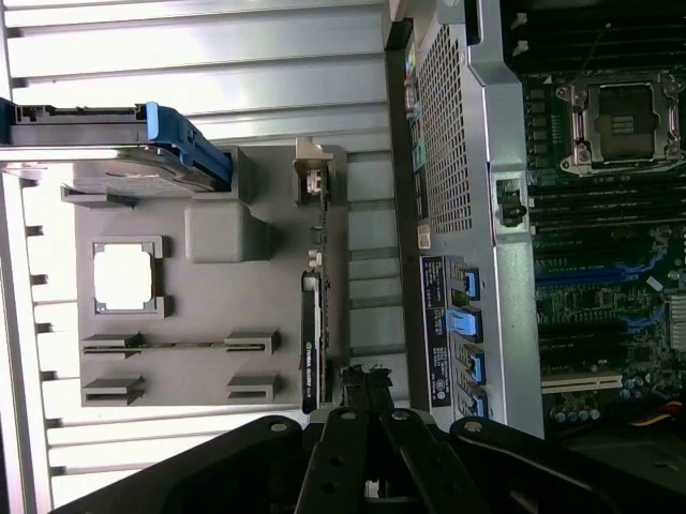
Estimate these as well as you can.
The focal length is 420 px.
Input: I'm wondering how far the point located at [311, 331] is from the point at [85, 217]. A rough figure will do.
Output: 213 mm
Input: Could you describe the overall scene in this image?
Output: On the left, a grey fixture holding several computer components, including a drive in a blue-ended caddy and a square metallic chip, rests on a ribbed, light-coloured surface. On the right is an open metal computer chassis with a green circuit board, an exposed processor socket and several blue latches or tabs. A dark gripper extends into view from the bottom edge.
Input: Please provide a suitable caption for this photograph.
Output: A robot gripper is positioned above a tray of computer parts beside an open computer chassis.
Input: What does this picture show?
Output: The picture shows a downward view past a dark gripper of a grey fixture holding computer components, next to an open metal computer case with its circuit board exposed.
